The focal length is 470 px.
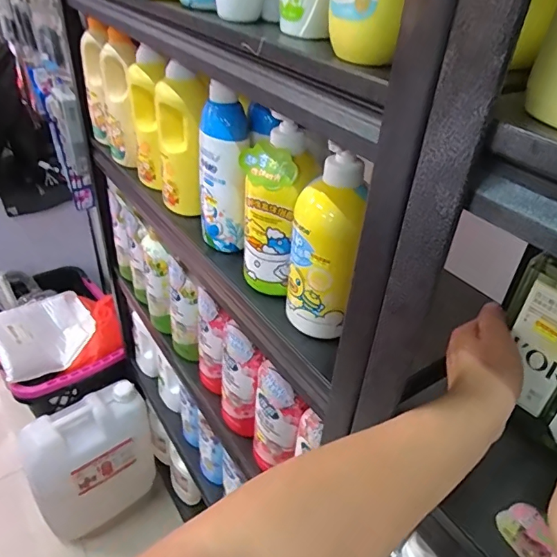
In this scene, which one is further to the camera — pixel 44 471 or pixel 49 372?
pixel 49 372

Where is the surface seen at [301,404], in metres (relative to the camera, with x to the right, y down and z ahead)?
(0.033, 0.177, 0.664)

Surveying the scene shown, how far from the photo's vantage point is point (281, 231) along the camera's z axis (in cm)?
55.5

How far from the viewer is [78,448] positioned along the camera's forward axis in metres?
1.325

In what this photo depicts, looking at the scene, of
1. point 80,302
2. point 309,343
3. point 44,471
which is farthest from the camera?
point 80,302

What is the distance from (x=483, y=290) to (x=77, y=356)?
1254 mm

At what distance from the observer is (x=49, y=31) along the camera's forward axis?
42.00 inches

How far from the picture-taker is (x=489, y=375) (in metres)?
0.402

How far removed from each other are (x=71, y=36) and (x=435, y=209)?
965 millimetres

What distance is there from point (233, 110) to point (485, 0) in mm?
416

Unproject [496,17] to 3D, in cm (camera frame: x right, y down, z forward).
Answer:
(11.1, -13.2, 23.9)

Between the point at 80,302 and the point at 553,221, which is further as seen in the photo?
the point at 80,302

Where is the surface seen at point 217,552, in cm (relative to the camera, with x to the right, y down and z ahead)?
(-3.6, 15.9, 27.5)

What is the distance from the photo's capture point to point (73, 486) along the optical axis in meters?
1.359

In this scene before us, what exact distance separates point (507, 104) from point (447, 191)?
70 millimetres

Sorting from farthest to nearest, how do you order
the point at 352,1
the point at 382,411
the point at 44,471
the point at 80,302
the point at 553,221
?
the point at 80,302 > the point at 44,471 > the point at 382,411 > the point at 352,1 > the point at 553,221

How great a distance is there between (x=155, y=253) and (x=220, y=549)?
73.4 centimetres

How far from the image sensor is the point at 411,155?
1.016 ft

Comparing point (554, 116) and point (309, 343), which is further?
point (309, 343)

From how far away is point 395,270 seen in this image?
35.2 centimetres

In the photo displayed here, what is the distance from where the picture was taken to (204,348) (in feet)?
2.886

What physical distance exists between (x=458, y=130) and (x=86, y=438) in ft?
4.475

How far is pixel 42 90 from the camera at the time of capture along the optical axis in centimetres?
127.8
